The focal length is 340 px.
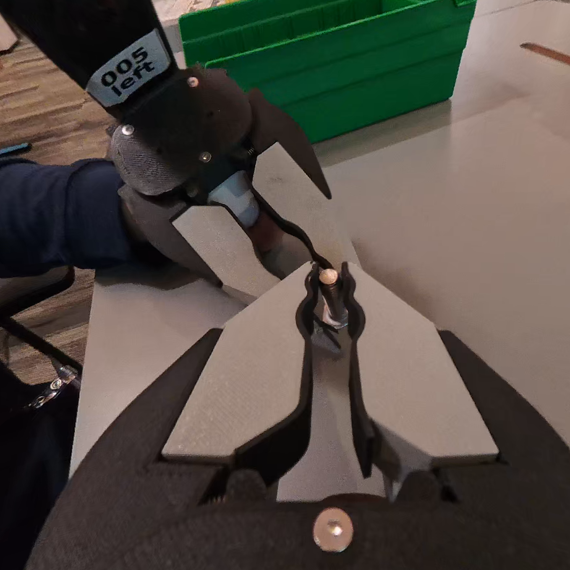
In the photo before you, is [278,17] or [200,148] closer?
[200,148]

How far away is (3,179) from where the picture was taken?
1.038 ft

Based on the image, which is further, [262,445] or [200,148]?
[200,148]

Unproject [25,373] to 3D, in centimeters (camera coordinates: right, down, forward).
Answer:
(-88.6, 31.4, 131.5)

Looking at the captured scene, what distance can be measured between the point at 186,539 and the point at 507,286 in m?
0.23

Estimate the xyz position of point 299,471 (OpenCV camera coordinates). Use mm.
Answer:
(9, 98, 173)

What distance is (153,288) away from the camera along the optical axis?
11.51 inches

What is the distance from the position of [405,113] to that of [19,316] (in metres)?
1.67

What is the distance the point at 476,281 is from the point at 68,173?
32.6 centimetres

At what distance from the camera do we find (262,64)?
0.31 metres

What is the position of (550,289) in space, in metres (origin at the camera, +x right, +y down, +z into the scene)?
(0.177, 0.003, 0.202)

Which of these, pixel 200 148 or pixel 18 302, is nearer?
pixel 200 148

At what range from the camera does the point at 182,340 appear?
25.0 cm

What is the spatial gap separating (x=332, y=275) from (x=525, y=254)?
0.591ft

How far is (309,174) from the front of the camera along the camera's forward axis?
6.71 inches

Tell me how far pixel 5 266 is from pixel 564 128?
0.54 m

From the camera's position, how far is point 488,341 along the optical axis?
191mm

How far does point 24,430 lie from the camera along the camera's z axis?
0.30m

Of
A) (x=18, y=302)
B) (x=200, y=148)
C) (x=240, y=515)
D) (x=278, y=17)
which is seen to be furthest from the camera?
(x=278, y=17)

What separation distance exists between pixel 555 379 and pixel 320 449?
13.6 cm

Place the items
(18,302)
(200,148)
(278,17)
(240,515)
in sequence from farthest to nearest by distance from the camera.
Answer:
(278,17) → (18,302) → (200,148) → (240,515)

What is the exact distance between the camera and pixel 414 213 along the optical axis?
0.28 metres

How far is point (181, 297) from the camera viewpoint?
277 mm
